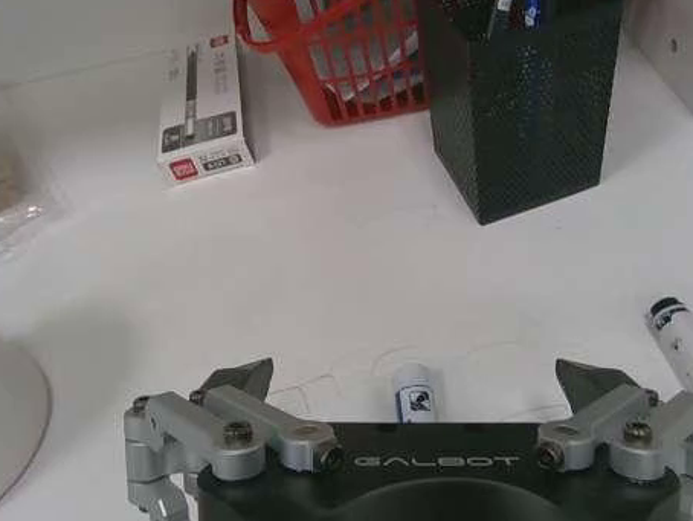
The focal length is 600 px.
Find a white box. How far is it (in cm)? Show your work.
Pixel: (202, 138)
Edges: (160, 115), (242, 103)
Size in pixels = sqrt((242 - 160)^2 + (115 - 103)^2) = 83 px
Physical size ≈ 5.7 cm
Depth = focal length * physical size / size in pixels = 600 * 5.7 / 83 = 41.2 cm
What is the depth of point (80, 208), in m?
0.387
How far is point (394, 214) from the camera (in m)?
0.338
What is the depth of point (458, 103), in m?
0.280
